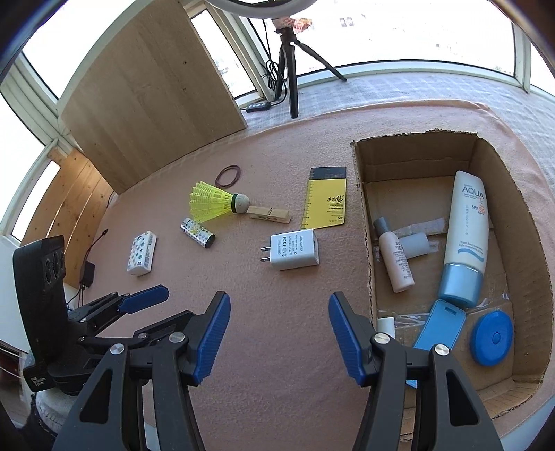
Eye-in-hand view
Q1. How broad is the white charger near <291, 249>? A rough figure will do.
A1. 5 cm

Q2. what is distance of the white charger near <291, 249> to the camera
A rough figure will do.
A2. 21 cm

